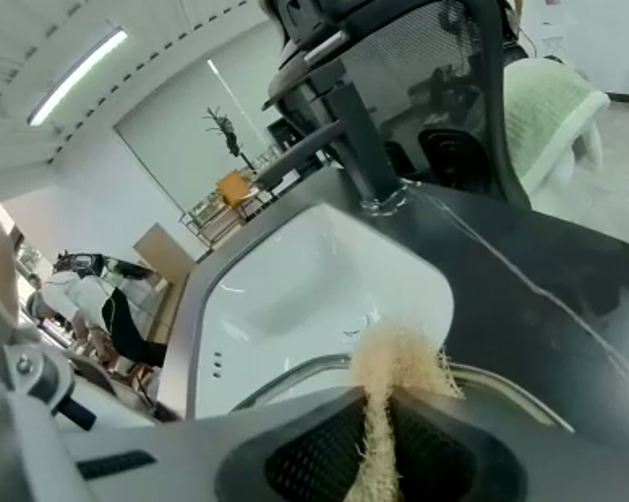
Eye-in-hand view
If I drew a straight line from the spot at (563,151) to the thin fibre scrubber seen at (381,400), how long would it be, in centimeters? Straight line: 72.1 centimeters.
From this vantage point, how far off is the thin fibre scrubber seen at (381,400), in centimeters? Estimated at 8.8 centimeters.
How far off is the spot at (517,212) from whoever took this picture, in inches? Roughly 6.4 inches.
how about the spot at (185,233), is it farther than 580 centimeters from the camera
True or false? false
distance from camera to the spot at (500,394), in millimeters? It's 84 millimeters away.
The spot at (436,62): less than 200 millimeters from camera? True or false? false
